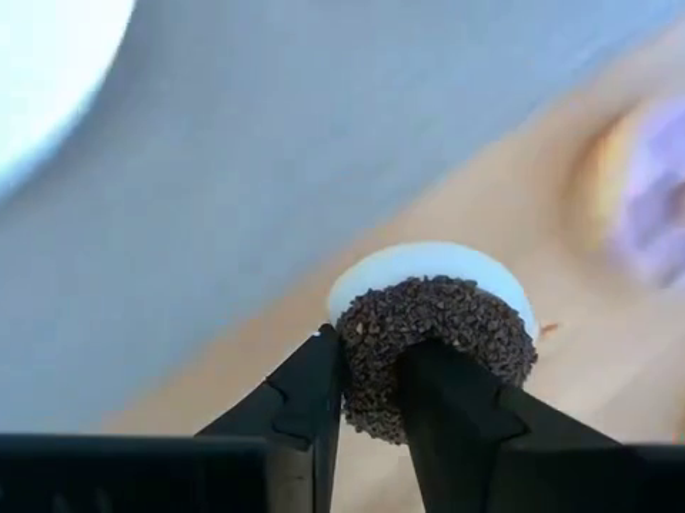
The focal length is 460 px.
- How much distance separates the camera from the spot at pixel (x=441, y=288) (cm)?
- Maybe 9 cm.
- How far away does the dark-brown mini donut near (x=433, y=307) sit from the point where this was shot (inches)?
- Its depth is about 4 in.
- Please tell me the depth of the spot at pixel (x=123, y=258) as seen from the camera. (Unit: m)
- About 0.16 m from the camera.
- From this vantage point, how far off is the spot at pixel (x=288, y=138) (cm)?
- Roughly 18 cm from the viewpoint.
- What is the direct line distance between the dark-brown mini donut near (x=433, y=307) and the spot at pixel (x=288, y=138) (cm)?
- It's about 11 cm.
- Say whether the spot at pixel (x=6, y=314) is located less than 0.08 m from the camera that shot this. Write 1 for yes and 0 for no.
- 0
